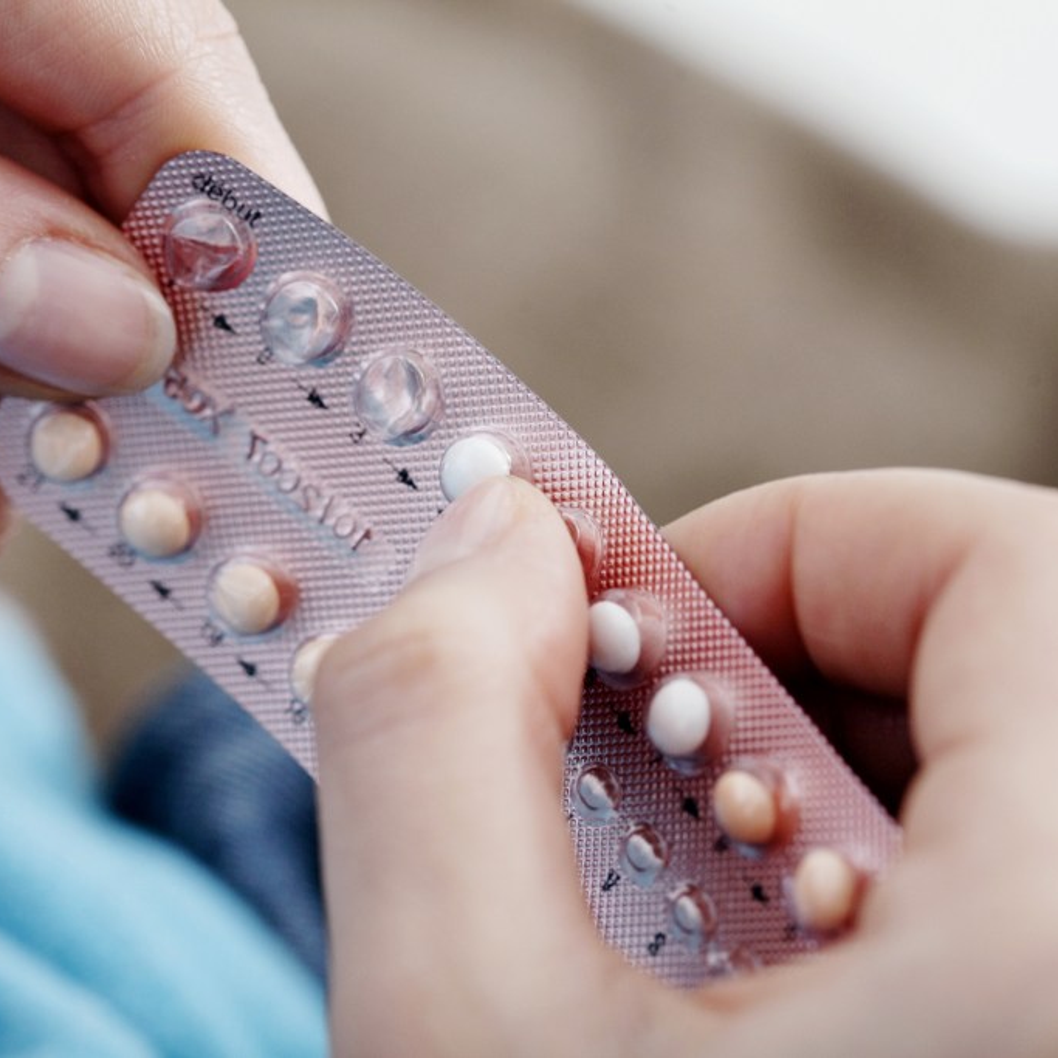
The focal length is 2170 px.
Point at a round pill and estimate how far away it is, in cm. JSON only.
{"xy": [628, 635], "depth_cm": 15.8}
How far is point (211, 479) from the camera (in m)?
0.181
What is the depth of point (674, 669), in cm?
16.0
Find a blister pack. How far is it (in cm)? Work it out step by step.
Location: (347, 515)
Edges: (126, 228), (849, 908)
Size in the image = sqrt((849 - 126)**2 + (908 - 228)**2) = 993 px
Actual size ~ 7.8 cm
Distance from the camera = focal length * actual size / size in the image = 2170 * 7.8 / 993 = 17.0 cm
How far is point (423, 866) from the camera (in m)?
0.134
